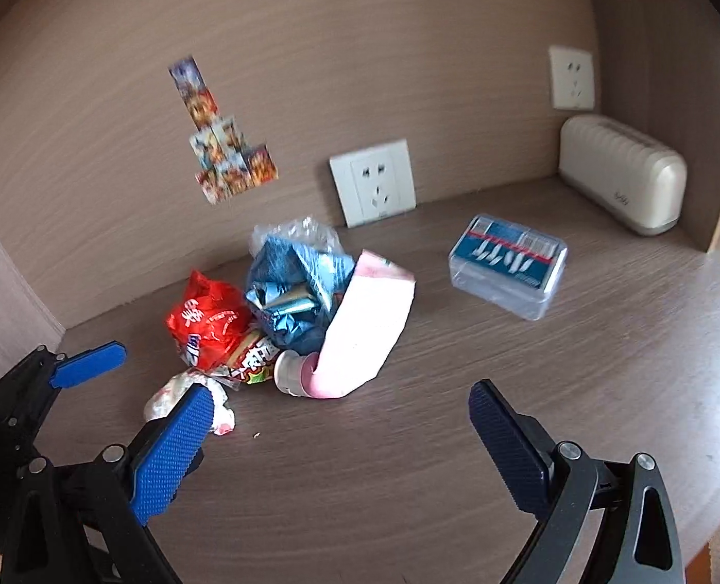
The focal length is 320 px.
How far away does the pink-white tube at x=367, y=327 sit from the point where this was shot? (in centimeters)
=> Looks like 20.4 centimeters.
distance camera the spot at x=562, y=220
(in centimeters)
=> 28.9 centimeters from the camera.
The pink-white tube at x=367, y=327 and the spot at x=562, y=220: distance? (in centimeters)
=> That's roughly 25.4 centimeters.
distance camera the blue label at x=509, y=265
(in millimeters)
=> Its depth is about 210 millimeters.
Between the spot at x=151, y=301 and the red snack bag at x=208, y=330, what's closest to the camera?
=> The red snack bag at x=208, y=330 is in front.
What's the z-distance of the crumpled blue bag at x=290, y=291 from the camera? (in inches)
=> Estimated at 8.2 inches.
